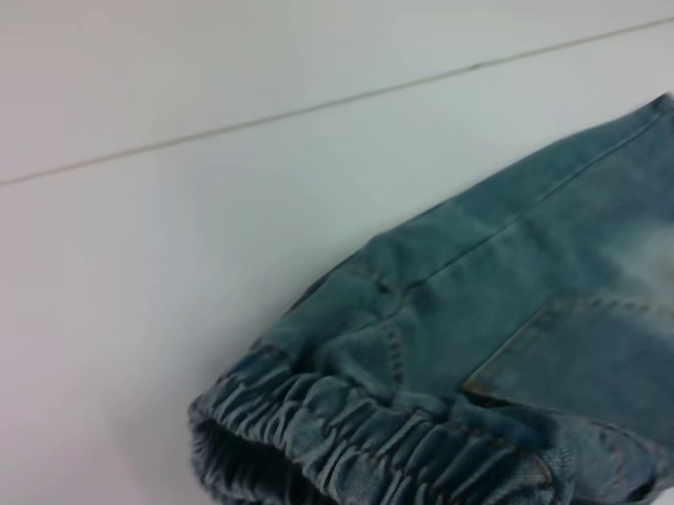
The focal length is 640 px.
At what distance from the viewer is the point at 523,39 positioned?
1.737 feet

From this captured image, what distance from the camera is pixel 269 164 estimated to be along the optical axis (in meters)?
0.378

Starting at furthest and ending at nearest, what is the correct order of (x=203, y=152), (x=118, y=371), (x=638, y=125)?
(x=638, y=125) > (x=203, y=152) > (x=118, y=371)

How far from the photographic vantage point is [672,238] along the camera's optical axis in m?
0.408

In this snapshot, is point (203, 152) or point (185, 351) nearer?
point (185, 351)

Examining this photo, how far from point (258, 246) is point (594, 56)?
1.189ft

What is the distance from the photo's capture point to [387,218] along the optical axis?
37.2 centimetres

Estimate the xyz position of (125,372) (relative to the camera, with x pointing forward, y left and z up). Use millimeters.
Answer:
(281, 89, -51)

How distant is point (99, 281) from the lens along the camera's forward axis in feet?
1.003

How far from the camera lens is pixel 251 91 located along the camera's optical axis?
41.3cm

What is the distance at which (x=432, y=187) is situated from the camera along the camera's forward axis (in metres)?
0.397

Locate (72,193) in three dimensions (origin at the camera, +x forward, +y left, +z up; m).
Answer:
(0.334, 0.133, 0.032)

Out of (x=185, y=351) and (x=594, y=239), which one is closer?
(x=185, y=351)

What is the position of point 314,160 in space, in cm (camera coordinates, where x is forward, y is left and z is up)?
(38.9, 0.9, 5.8)

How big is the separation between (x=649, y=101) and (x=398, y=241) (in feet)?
0.967

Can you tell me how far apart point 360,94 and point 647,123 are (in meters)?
0.222

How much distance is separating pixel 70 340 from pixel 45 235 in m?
0.061

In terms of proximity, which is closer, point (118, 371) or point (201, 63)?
point (118, 371)

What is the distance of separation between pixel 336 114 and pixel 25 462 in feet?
0.890

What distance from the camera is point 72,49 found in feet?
1.292

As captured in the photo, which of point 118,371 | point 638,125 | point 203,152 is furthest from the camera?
point 638,125

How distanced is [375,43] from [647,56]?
25.1cm

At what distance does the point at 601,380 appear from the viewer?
32.7cm
